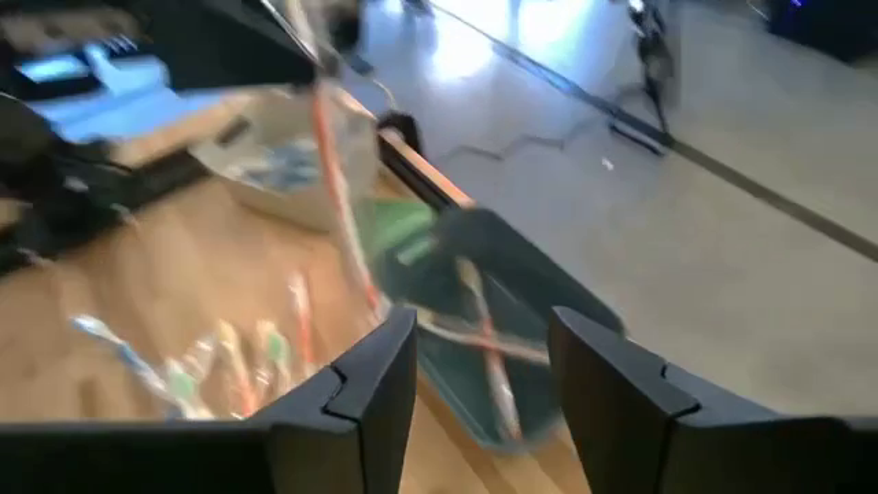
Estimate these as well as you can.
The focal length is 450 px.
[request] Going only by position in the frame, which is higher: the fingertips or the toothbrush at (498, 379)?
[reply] The fingertips are higher in the frame.
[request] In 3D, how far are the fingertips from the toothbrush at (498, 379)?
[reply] My estimate: 11.4 in.
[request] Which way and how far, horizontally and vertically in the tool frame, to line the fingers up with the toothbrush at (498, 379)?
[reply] You'd move 1.3 in to the right and 7.2 in down.
